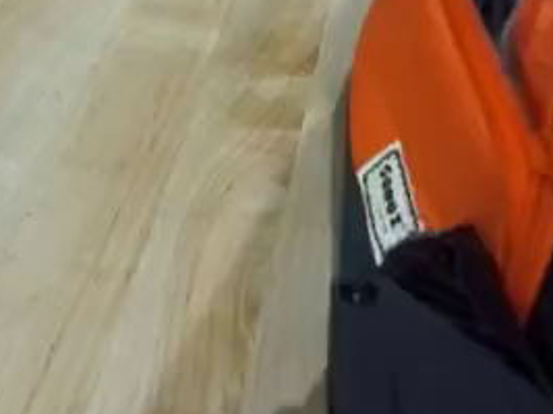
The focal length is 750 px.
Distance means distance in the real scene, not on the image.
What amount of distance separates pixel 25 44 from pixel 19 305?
0.131 m

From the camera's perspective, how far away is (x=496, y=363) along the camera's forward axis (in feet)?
0.466

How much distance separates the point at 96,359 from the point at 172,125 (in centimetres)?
10.5

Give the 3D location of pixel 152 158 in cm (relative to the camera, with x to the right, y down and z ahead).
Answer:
(-4.8, -1.9, 29.7)

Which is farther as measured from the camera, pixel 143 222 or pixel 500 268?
pixel 143 222

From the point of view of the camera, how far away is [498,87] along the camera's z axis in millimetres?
186

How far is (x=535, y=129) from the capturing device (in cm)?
18.1

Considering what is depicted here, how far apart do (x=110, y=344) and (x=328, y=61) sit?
0.530 ft

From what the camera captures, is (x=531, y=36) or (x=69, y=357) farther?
(x=69, y=357)

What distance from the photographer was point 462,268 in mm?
169

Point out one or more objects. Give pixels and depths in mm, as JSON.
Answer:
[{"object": "table", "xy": [71, 121], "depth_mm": 306}, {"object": "bag", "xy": [473, 121], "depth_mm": 186}]

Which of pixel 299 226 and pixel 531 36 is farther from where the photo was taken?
pixel 299 226

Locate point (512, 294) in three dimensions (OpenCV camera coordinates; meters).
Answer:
(0.055, 0.021, 0.175)

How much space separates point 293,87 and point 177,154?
62mm

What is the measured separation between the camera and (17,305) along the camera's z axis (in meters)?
0.255

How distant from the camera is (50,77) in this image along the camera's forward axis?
1.052 feet

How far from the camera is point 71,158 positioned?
0.967 feet

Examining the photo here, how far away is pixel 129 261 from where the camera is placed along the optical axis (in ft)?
0.876
